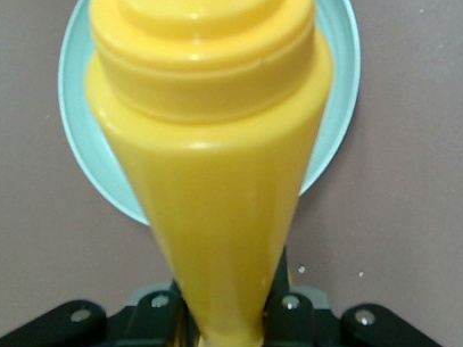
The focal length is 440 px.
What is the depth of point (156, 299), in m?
0.118
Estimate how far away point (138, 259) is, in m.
0.295
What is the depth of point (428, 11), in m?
0.257
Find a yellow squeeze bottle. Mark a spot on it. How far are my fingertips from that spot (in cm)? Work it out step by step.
Where the fingertips would meet: pixel (238, 270), depth ≈ 16.4 cm
Yellow squeeze bottle: pixel (208, 76), depth ≈ 5.5 cm
Ahead = object depth - fingertip depth = 5.5 - 16.4 = -10.9 cm
Right of the fingertips ≈ 0.3 cm
Down from the fingertips ≈ -6.4 cm
Distance = √(ahead² + right² + down²) = √((-10.9)² + 0.3² + (-6.4)²) = 12.6 cm
